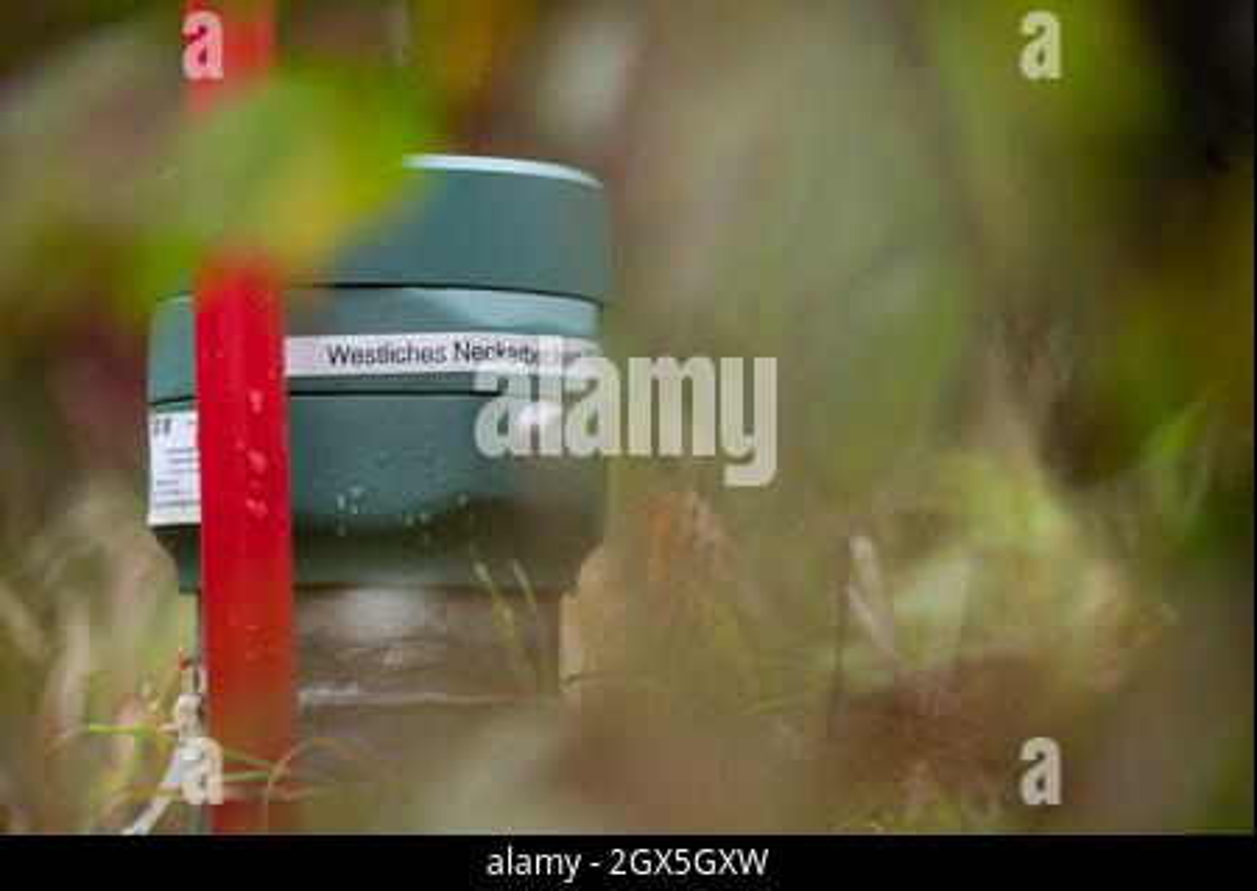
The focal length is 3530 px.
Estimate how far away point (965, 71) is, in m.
1.273
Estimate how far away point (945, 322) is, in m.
1.320
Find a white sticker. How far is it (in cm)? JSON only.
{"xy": [434, 353], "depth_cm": 114.6}
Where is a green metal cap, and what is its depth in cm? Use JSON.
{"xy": [487, 230], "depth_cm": 115.0}
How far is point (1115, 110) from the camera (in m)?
1.281
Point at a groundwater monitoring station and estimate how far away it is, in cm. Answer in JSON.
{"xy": [406, 459], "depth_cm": 115.4}
